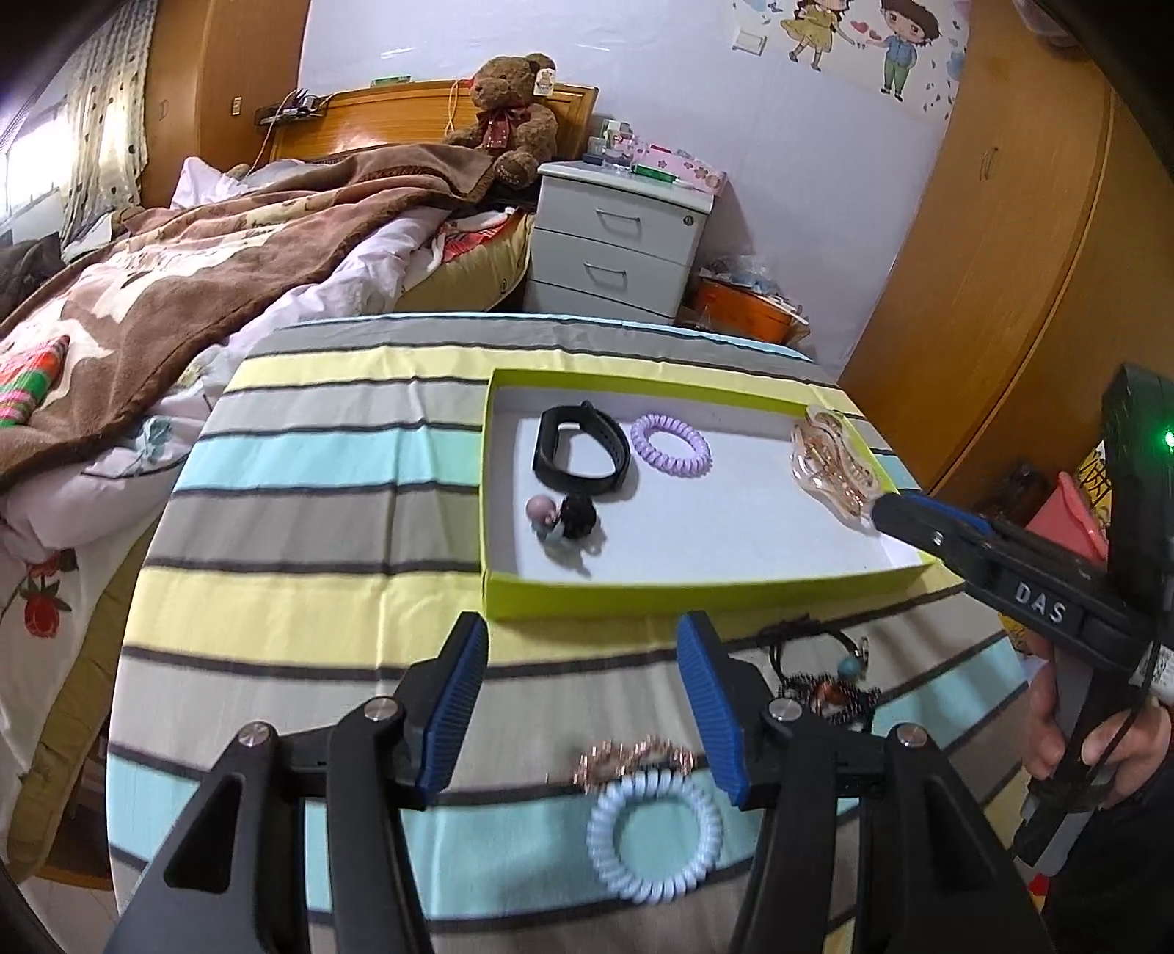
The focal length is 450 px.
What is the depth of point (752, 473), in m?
0.288
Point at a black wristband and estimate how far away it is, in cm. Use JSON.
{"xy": [593, 422], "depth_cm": 27.1}
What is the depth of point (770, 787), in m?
0.062
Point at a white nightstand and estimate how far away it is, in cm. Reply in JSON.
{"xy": [613, 243], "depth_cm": 90.7}
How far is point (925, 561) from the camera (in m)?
0.226
